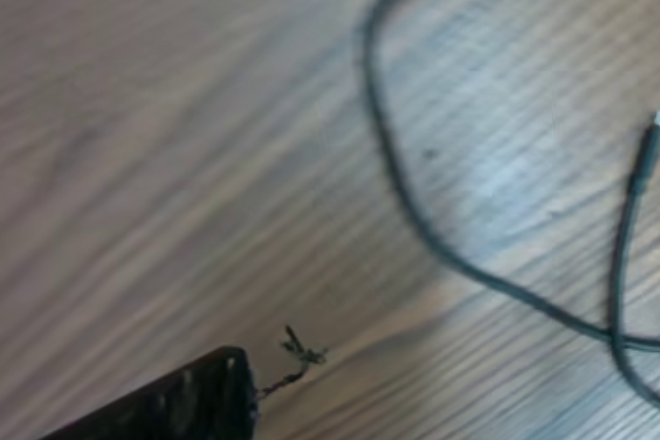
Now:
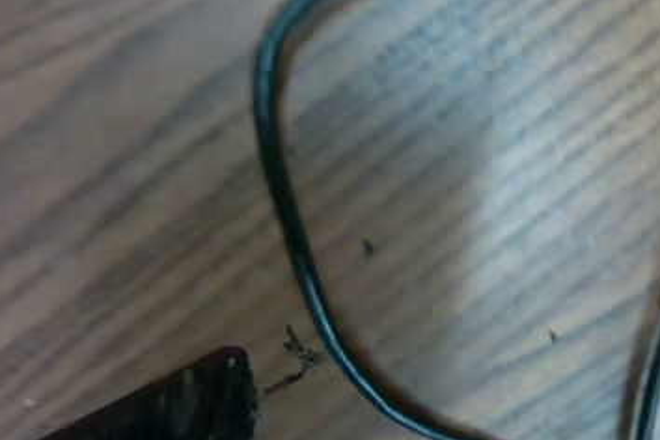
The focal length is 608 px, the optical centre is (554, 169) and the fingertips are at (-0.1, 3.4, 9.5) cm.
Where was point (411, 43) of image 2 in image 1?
[454, 24]
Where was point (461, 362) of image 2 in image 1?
[490, 230]
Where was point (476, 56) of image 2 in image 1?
[495, 31]
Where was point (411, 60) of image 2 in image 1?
[454, 34]
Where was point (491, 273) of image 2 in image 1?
[510, 171]
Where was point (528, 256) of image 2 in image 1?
[534, 160]
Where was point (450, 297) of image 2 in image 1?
[483, 186]
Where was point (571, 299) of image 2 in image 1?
[563, 189]
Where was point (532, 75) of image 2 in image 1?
[532, 42]
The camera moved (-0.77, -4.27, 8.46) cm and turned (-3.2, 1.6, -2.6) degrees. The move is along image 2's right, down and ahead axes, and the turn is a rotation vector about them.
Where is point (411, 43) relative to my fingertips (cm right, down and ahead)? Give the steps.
Match in image 1: (454, 24)
Lens distortion: small
Corrected for the turn = (454, 24) rotated by (3.2, -1.6, 2.6) degrees = (442, -18)
Parallax in y = -18 − 43 = -61 px
Pixels from centre = -18 − 169 = -187 px
Depth = (focal length × move down − pixels from centre × move ahead) ÷ parallax = (608 × (-4.27) − (-187) × 8.46) ÷ (-61) = (-2596.16 − (-1582.02)) ÷ (-61) = -1014.14 ÷ (-61) = 16.6 cm
Right of the camera = (x − centre x) × depth ÷ focal length = (411 − 554) × 16.6 ÷ 608 = -3.9 cm
Down from the camera = (y − centre y) × depth ÷ focal length = (43 − 169) × 16.6 ÷ 608 = -3.4 cm
Offset = (right, down, depth) − fingertips = (-3.9, -3.4, 16.6) − (-0.1, 3.4, 9.5) = (-3.8, -6.8, 7.1) cm
Between the fingers? no
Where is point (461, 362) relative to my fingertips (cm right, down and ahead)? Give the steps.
Match in image 1: (490, 230)
Lens distortion: small
Corrected for the turn = (490, 230) rotated by (3.2, -1.6, 2.6) degrees = (471, 193)
Parallax in y = 193 − 362 = -169 px
Pixels from centre = 193 − 169 = 24 px
Depth = (focal length × move down − pixels from centre × move ahead) ÷ parallax = (608 × (-4.27) − 24 × 8.46) ÷ (-169) = (-2596.16 − 203.04) ÷ (-169) = -2799.2 ÷ (-169) = 16.6 cm
Right of the camera = (x − centre x) × depth ÷ focal length = (461 − 554) × 16.6 ÷ 608 = -2.5 cm
Down from the camera = (y − centre y) × depth ÷ focal length = (362 − 169) × 16.6 ÷ 608 = 5.3 cm
Offset = (right, down, depth) − fingertips = (-2.5, 5.3, 16.6) − (-0.1, 3.4, 9.5) = (-2.4, 1.9, 7.1) cm
Between the fingers? no
